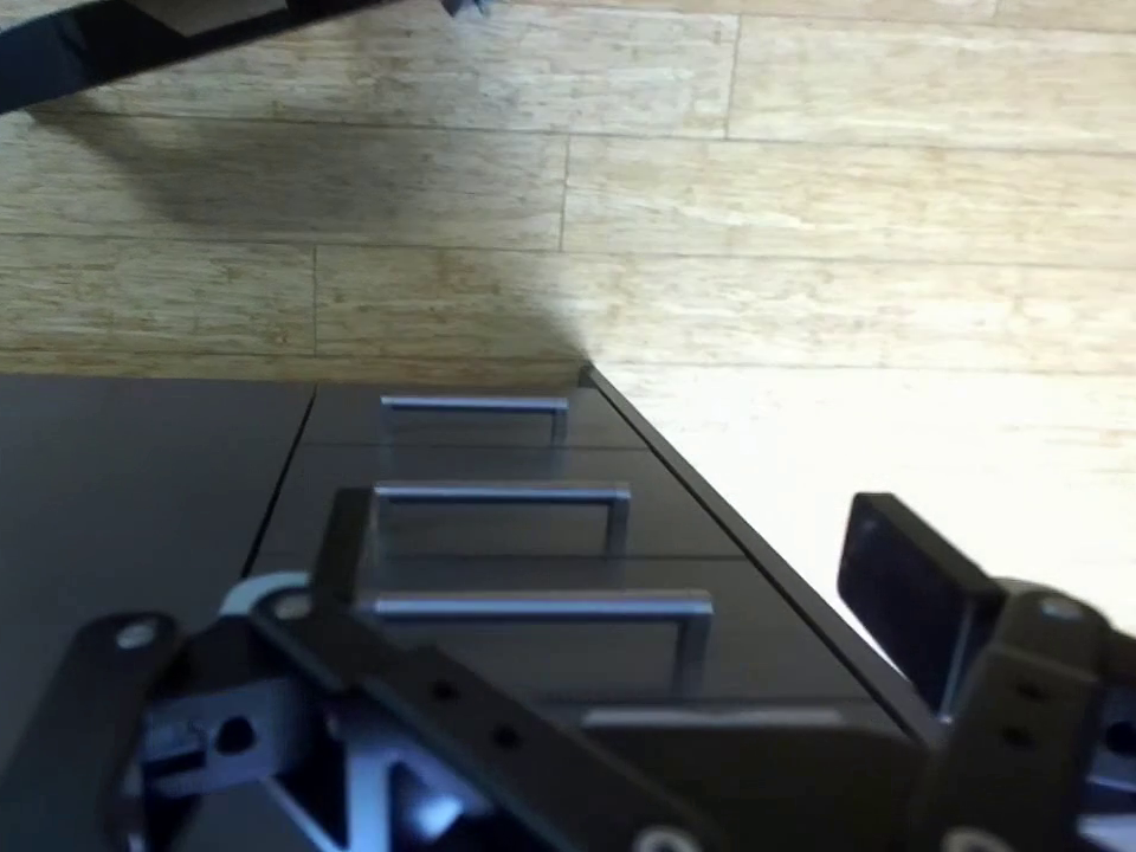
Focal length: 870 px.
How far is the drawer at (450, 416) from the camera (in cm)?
88.7
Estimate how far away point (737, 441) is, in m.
1.158
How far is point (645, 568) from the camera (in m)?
0.544
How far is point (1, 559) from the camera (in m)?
0.527
